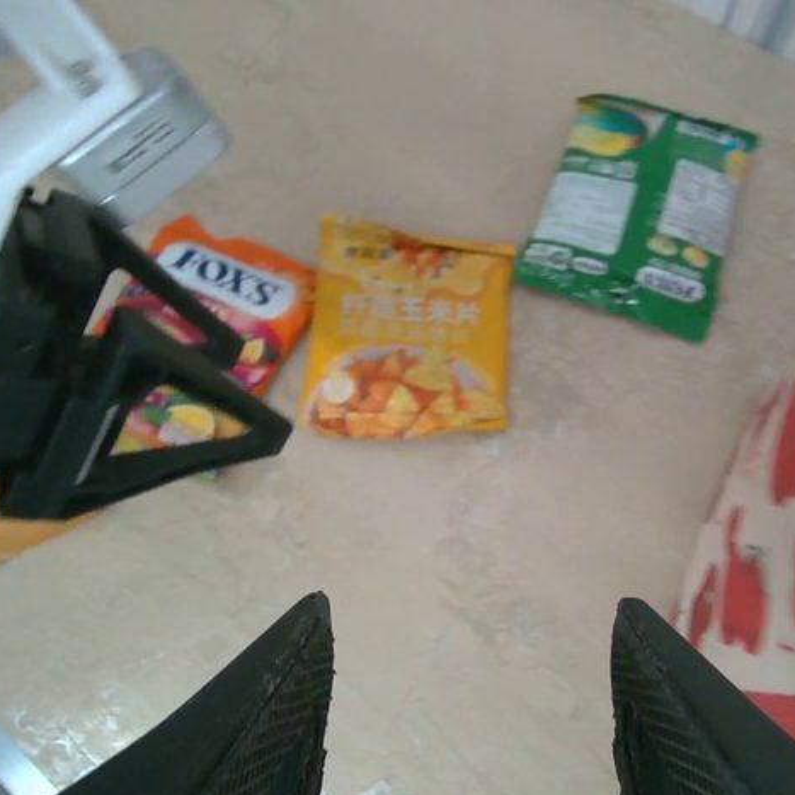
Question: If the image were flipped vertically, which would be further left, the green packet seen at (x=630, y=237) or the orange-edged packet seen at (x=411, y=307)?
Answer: The orange-edged packet.

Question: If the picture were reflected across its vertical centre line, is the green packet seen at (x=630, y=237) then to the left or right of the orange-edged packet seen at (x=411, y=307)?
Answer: Left.

